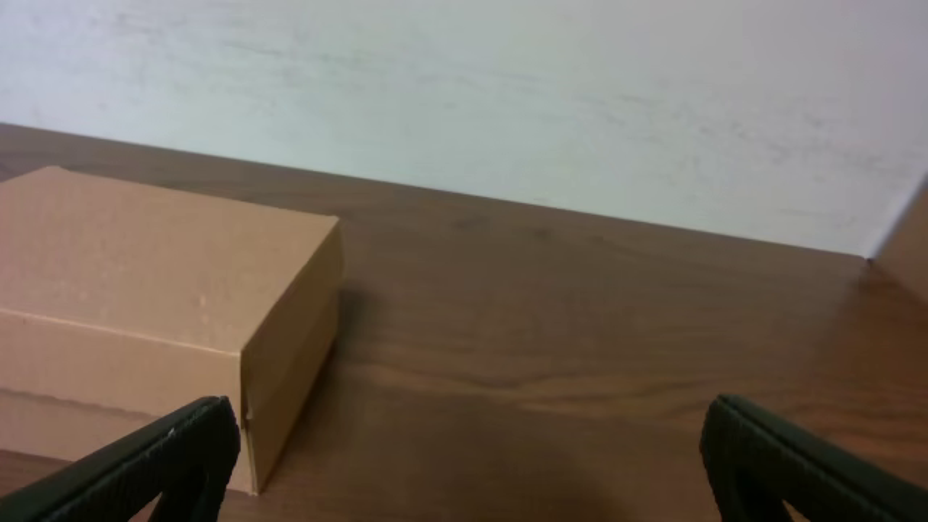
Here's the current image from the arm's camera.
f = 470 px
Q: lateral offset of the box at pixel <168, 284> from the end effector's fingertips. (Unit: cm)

13.6 left

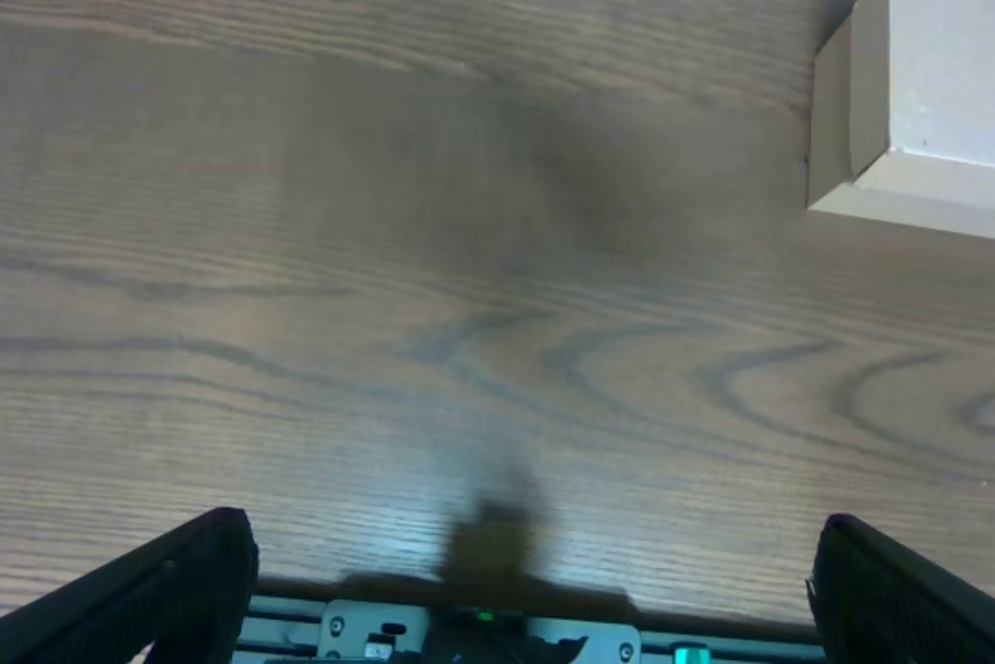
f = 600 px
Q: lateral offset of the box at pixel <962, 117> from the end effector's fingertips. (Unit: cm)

26.6 right

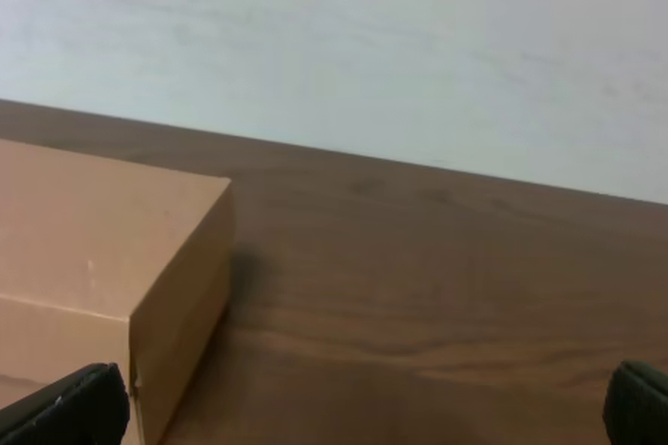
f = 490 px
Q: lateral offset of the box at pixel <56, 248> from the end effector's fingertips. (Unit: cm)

13.6 left

